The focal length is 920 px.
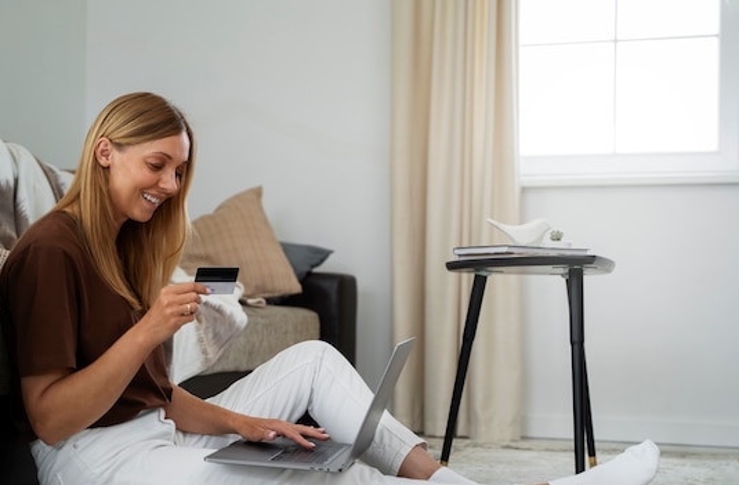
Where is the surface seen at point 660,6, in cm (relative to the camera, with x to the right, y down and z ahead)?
(103, -83, 325)

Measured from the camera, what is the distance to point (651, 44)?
10.7ft

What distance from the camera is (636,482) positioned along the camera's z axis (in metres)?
1.47

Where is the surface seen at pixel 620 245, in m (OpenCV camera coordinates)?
(0.87, 0.01, 3.20)

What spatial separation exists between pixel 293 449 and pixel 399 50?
2.12 metres

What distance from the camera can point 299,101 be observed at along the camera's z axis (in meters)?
3.56

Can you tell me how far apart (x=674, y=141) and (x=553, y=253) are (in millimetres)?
1256

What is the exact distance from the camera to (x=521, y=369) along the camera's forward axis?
10.5 feet

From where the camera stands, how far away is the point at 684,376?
10.3ft

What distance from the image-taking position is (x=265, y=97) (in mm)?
3598

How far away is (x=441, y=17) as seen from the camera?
3.29m

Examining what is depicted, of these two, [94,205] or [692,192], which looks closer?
[94,205]

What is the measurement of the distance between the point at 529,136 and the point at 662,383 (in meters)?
0.99

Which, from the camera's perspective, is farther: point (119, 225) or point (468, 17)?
point (468, 17)

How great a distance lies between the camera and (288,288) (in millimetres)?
3058

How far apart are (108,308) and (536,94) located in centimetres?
223

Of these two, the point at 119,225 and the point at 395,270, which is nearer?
the point at 119,225

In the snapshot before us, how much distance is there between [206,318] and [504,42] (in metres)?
1.51

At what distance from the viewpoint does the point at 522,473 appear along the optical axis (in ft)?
8.27

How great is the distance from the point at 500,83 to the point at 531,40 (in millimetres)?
251

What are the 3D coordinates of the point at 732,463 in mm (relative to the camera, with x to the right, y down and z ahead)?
(1074, 654, 2722)
